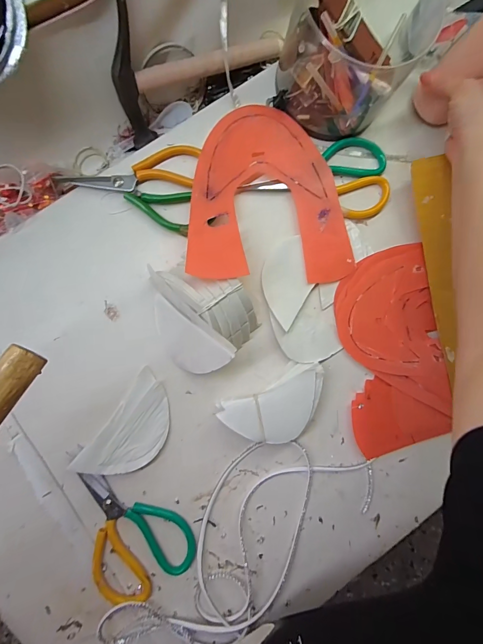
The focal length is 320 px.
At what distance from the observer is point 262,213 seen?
40.7cm

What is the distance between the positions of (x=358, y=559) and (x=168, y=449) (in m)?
0.285

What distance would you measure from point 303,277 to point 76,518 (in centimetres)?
39.9

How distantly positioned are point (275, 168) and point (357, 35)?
0.162 metres

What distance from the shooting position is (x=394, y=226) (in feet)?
1.418

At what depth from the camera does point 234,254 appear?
354 mm

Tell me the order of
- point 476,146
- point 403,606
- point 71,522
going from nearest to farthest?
point 403,606
point 476,146
point 71,522

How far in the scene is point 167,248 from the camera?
40.1cm

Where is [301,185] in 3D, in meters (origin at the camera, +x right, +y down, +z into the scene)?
(0.076, -0.173, 0.408)

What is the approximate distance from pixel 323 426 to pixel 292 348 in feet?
0.368

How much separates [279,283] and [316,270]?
1.96 inches

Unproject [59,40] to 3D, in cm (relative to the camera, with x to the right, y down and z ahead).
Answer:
(-20.2, -31.2, 35.7)

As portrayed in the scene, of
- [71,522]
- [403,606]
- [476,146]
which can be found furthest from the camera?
[71,522]

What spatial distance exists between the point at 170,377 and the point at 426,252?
35.8 centimetres

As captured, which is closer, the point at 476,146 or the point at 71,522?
the point at 476,146

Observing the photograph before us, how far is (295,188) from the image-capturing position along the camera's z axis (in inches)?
16.05

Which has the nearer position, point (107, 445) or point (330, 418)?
point (107, 445)

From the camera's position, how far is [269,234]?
0.407 meters

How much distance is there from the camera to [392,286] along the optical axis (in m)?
0.412

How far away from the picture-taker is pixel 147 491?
0.395 meters

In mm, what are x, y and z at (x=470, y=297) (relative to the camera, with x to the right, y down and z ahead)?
(215, -23, 302)

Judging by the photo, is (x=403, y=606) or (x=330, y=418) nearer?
(x=403, y=606)

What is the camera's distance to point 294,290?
408mm
